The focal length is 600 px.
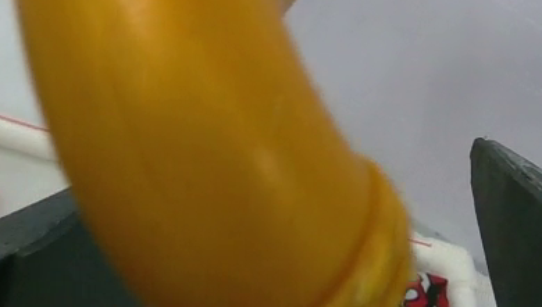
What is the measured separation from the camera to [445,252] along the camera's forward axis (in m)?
0.55

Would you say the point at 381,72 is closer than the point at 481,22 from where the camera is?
No

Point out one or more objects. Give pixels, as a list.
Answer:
- spout (184, 97)

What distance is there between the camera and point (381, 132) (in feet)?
1.96

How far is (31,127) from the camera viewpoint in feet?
1.68

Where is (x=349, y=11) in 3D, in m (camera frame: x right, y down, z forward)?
(0.074, -0.133, 0.549)

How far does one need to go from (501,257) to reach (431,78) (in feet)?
1.45

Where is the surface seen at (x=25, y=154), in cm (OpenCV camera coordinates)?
(-19.6, -0.1, 50.4)

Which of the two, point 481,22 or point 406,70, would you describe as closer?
point 481,22

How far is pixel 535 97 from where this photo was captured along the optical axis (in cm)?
50.8

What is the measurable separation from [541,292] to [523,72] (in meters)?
0.45

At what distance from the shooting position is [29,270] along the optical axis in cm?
8.4

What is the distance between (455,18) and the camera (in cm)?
50.6

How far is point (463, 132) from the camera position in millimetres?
556

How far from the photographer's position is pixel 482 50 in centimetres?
50.9

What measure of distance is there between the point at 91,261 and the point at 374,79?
0.49 metres
